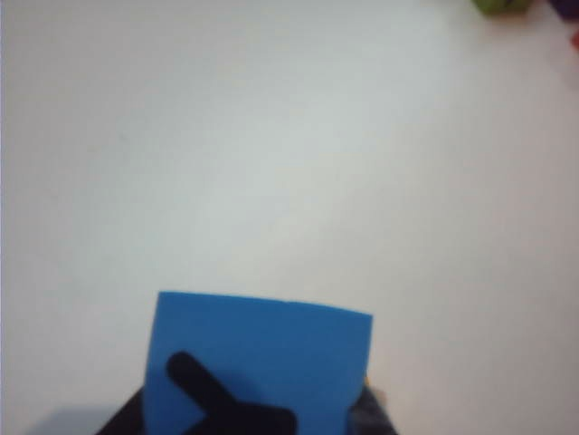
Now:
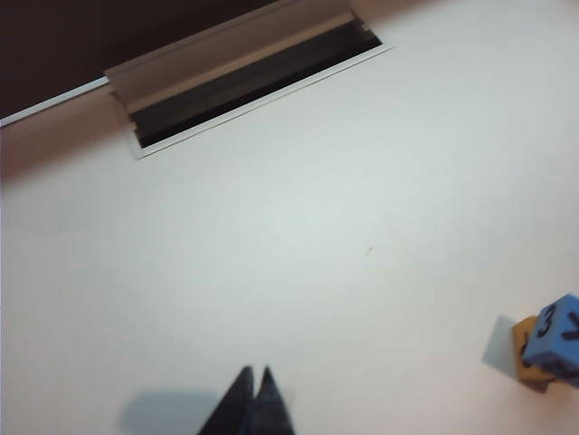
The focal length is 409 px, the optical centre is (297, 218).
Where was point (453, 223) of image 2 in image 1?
[156, 209]
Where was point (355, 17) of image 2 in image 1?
out of view
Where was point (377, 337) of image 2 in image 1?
out of view
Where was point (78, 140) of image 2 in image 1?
out of view
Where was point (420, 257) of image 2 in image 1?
[93, 281]
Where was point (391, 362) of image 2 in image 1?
out of view
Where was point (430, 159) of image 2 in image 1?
[119, 113]
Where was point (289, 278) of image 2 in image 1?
out of view
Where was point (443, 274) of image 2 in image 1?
[136, 301]
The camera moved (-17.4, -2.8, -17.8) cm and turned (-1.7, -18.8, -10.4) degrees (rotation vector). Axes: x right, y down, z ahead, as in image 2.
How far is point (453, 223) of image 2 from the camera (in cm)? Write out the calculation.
Match in image 1: (156, 209)
Lens distortion: small
Without the rotation = (156, 209) rotated by (1.7, 18.8, 10.4) degrees = (299, 185)
Shift in x = 299 - 453 = -154 px
Pixels from centre = 299 - 297 = 2 px
Depth = (focal length * move right - pixels from centre * move ahead) / shift = (409 * (-17.4) - 2 * (-17.8)) / (-154) = (-7116.6 - (-35.6)) / (-154) = -7081 / (-154) = 46.0 cm
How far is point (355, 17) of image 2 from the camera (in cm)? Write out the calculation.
Match in image 1: out of view, so can't triangulate
Estimated depth ~ 63.7 cm
